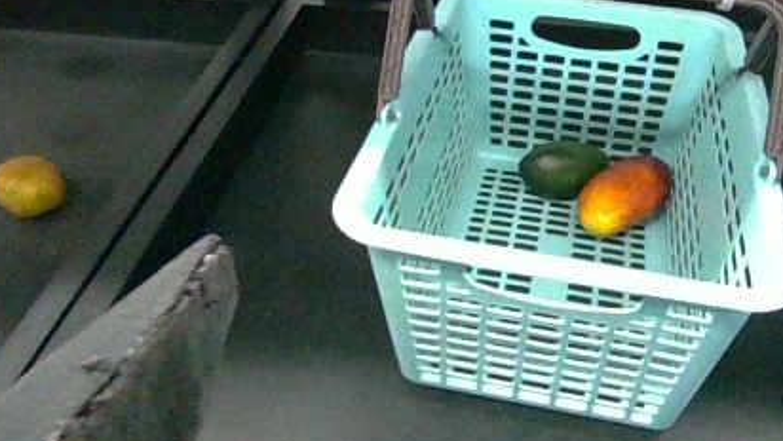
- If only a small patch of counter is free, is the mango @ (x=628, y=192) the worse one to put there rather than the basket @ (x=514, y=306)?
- No.
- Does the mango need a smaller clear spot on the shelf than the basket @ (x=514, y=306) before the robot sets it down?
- Yes.
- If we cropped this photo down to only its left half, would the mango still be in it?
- No.
